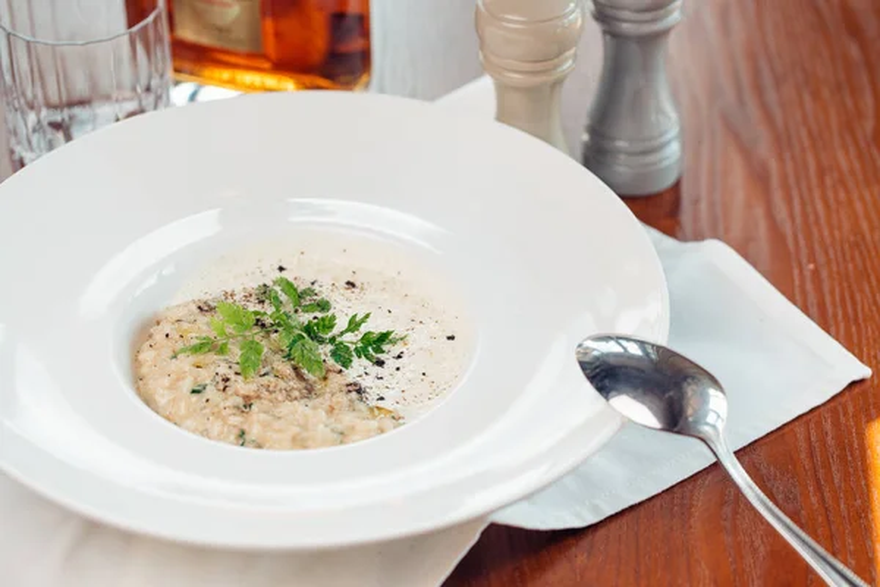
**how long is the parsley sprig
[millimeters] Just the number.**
87

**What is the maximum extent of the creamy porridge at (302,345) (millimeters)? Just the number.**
130

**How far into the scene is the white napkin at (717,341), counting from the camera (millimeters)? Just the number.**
829

